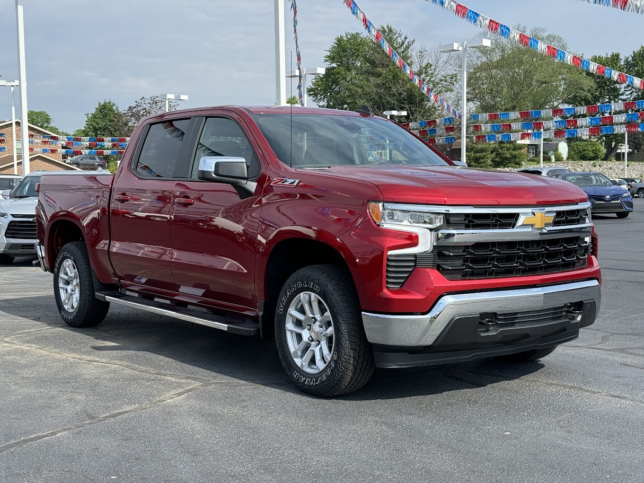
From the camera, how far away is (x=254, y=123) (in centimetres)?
595

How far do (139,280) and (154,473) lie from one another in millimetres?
3168

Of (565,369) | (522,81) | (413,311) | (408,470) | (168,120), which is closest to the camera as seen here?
(408,470)

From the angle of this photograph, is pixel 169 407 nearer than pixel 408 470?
No

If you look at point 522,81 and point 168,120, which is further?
point 522,81

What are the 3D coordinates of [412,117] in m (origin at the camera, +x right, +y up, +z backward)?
(7.56, 10.37, -67.88)

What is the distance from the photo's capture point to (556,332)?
5051mm

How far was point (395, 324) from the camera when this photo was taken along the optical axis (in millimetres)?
4582

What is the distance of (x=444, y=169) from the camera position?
5621 mm

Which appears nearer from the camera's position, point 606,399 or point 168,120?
point 606,399

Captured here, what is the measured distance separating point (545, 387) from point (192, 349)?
9.46 ft

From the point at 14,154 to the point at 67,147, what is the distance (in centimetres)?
982

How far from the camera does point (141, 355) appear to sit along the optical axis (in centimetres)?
647

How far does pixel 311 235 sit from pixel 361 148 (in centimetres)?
137

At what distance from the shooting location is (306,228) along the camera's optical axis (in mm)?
5043

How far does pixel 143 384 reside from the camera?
18.1ft

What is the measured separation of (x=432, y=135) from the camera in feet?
141

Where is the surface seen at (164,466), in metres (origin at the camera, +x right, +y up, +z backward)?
(-0.77, -1.09, -3.92)

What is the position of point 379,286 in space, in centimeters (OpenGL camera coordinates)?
(33, -26, -461)

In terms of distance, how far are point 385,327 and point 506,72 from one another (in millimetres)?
72703

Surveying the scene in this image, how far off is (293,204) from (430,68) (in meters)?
64.7

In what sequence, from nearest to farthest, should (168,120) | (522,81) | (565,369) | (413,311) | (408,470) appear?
(408,470) < (413,311) < (565,369) < (168,120) < (522,81)

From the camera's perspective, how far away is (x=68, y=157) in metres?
66.2
